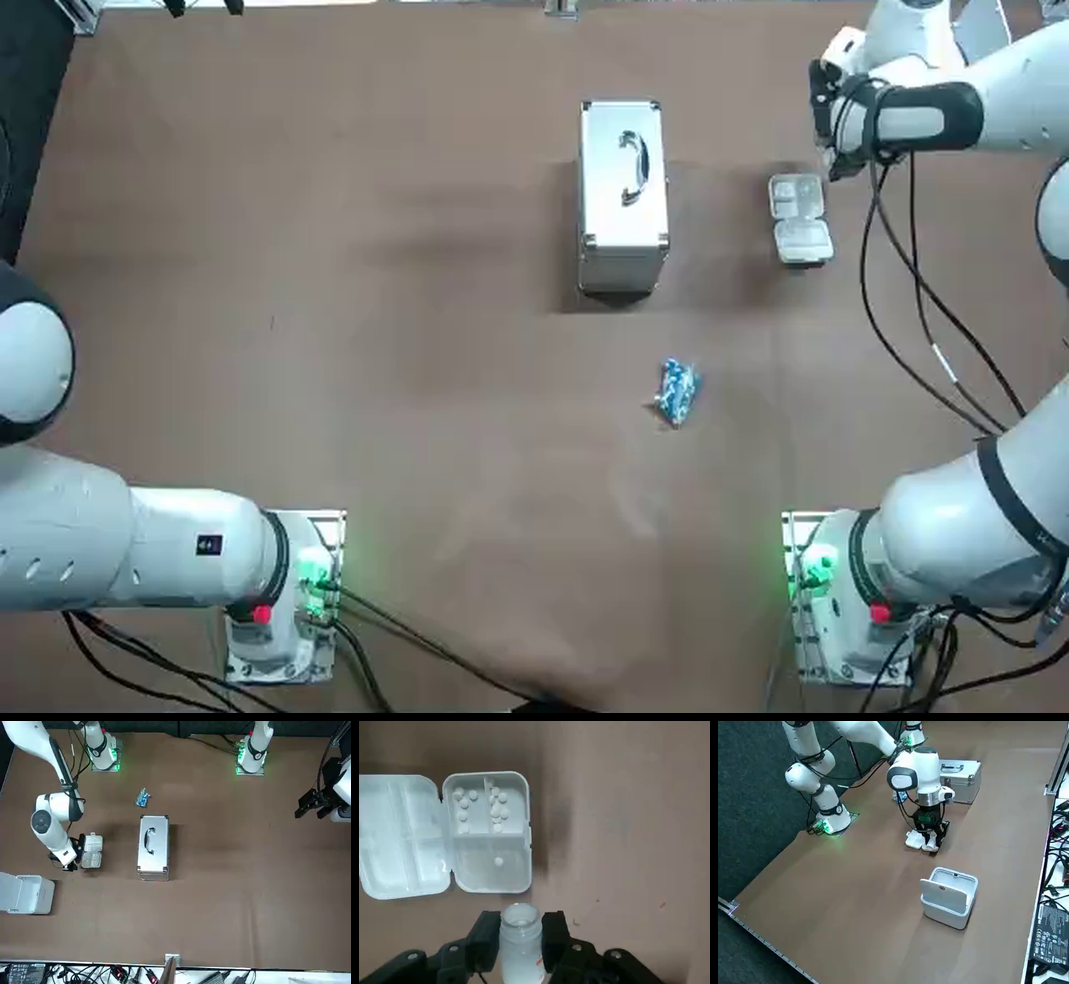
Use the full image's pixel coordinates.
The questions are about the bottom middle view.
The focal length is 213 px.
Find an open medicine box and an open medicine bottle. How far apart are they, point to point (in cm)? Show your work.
Open medicine box: at (471, 877), depth ≈ 20.4 cm
Open medicine bottle: at (517, 953), depth ≈ 12.0 cm
Offset in the image plane ≈ 6.2 cm
Depth offset = 20.4 − 12.0 = 8.4 cm
Total distance = √(offset in the image plane² + depth offset²) = √(6.2² + 8.4²) = 10.4 cm
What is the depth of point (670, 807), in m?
0.210
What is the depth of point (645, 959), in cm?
27.0
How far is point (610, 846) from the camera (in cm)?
21.9
